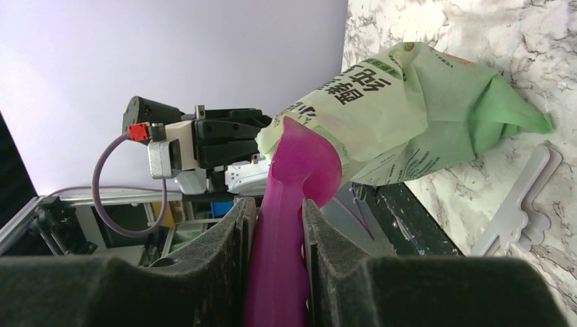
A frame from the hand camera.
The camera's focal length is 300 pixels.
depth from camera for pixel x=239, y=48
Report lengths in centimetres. approx. 77.8 cm
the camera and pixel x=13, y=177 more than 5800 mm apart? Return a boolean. false
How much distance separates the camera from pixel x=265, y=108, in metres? approx. 0.870 m
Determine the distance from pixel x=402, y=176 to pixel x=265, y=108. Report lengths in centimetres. approx. 59.3 cm
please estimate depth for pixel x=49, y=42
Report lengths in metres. approx. 0.719 m
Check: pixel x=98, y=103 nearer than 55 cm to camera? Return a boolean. false
